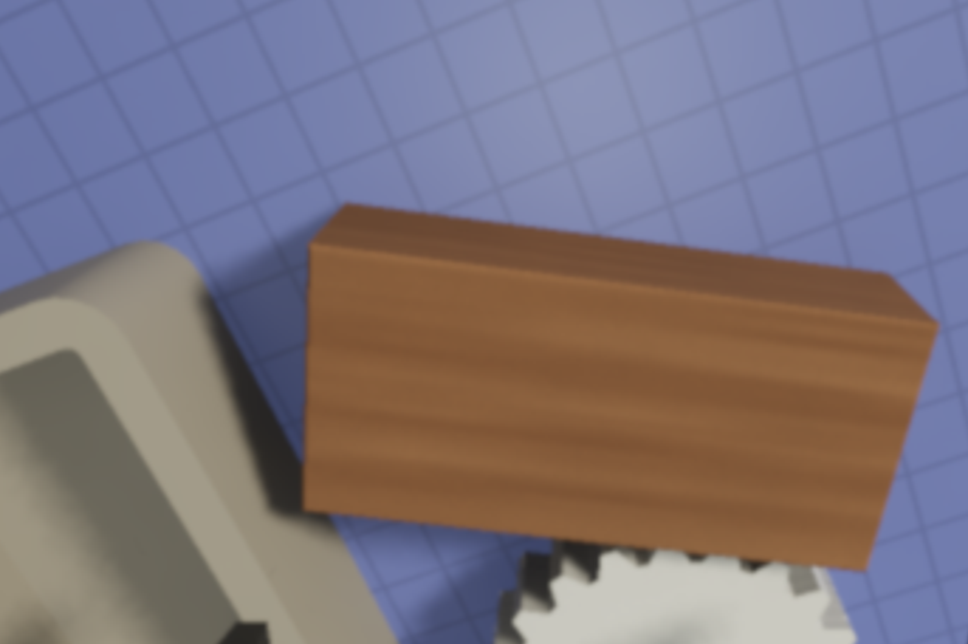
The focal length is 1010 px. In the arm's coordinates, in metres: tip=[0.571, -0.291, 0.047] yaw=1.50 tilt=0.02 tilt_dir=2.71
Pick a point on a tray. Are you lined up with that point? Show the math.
Tray: pixel (94, 566)
Going straight down, the gripper lands at: (606, 470)
Offset right in the image ≈ -0.080 m
Offset up in the image ≈ -0.016 m
Image right, in the arm's axes = (cos(yaw), sin(yaw)) = (cos(1.50), sin(1.50)) = (0.071, 0.997)
Image up, in the arm's axes = (-sin(yaw), cos(yaw)) = (-0.997, 0.071)
Move = offset right × image right + offset up × image up = -0.080 × (0.071, 0.997) + (-0.016) × (-0.997, 0.071) = (0.010, -0.081) m
New position = tip + move = (0.571, -0.291) + (0.010, -0.081) = (0.581, -0.372) m
Distance to move = √(0.010² + (-0.081)²) = 0.082 m
Lined up (within 0.02 m)? 0.082 ≥ 0.02, so no
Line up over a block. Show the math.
Block: pixel (605, 388)
Going straight down, the gripper lands at: (606, 470)
Offset right in the image ≈ -0.001 m
Offset up in the image ≈ 0.024 m
Image right, in the arm's axes = (cos(yaw), sin(yaw)) = (cos(1.50), sin(1.50)) = (0.071, 0.997)
Image up, in the arm's axes = (-sin(yaw), cos(yaw)) = (-0.997, 0.071)
Move = offset right × image right + offset up × image up = -0.001 × (0.071, 0.997) + 0.024 × (-0.997, 0.071) = (-0.024, 0.001) m
New position = tip + move = (0.571, -0.291) + (-0.024, 0.001) = (0.547, -0.290) m
Distance to move = √((-0.024)² + 0.001²) = 0.024 m
Lined up already (within 0.02 m)? 0.024 ≥ 0.02, so no
